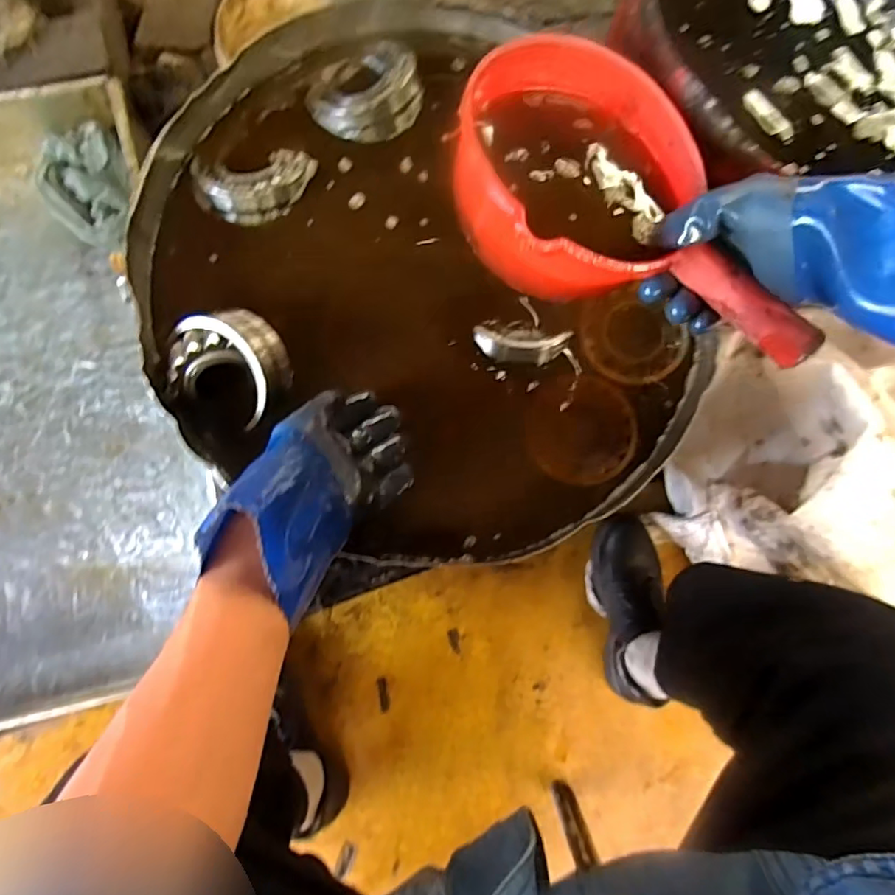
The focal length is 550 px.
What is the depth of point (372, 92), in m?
0.57
